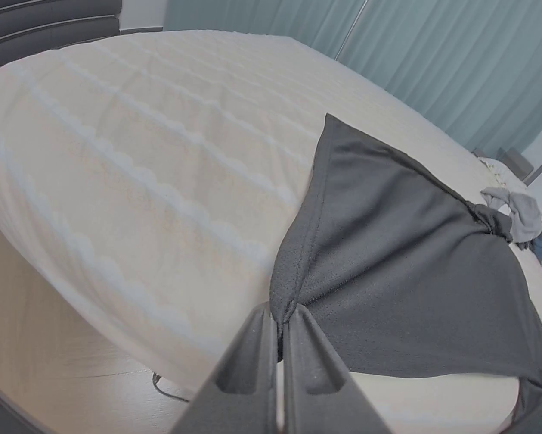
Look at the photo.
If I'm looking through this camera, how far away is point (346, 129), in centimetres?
37.0 cm

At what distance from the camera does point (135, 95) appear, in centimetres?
22.7 cm

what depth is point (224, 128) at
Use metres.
0.250 m

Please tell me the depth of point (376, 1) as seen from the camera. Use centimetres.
93.6 cm

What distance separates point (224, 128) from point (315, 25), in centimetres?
155.8 cm

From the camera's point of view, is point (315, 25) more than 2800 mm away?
no

